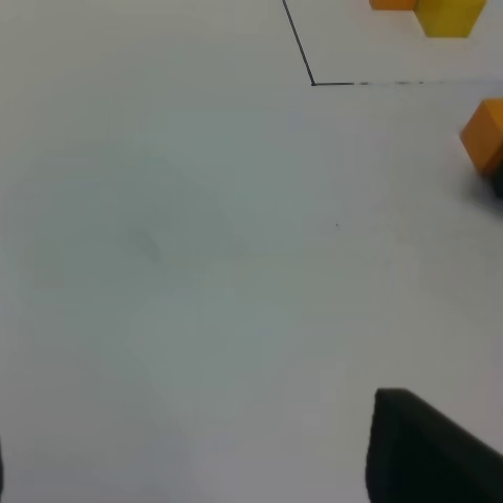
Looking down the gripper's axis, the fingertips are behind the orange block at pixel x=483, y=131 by 14.3 in.
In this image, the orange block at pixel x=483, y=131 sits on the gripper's right.
